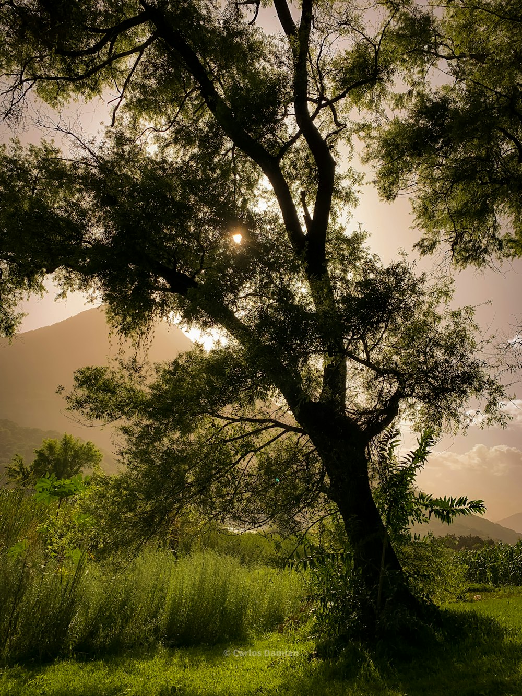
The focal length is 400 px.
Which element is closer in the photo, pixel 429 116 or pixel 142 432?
pixel 142 432

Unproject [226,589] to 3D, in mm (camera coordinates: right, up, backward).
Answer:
(-677, -4788, -8023)

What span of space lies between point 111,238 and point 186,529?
5180 millimetres

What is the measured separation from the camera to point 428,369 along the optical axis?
5.30 meters

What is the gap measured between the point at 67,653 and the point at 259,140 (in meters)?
8.74

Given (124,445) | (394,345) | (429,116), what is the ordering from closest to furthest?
(394,345) < (124,445) < (429,116)

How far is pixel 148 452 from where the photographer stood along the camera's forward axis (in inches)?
245

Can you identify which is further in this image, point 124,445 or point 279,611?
point 279,611

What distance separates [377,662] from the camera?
4367mm

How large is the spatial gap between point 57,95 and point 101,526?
8987mm

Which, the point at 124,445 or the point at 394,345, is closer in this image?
the point at 394,345

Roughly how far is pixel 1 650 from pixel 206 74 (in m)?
10.3

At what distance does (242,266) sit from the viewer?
17.8ft

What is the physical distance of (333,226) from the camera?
9133 millimetres

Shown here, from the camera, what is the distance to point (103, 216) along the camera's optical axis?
6.63 metres

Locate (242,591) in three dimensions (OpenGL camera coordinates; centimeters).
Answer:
(-37, -501, -832)

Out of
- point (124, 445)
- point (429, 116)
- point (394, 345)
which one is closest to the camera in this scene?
point (394, 345)

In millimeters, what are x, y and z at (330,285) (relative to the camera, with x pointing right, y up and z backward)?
(927, 833, -5387)

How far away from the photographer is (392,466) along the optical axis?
5.59 meters

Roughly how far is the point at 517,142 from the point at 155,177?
674 cm

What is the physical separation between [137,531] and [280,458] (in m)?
2.47

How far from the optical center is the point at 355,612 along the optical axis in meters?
5.26

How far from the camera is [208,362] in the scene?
593 centimetres
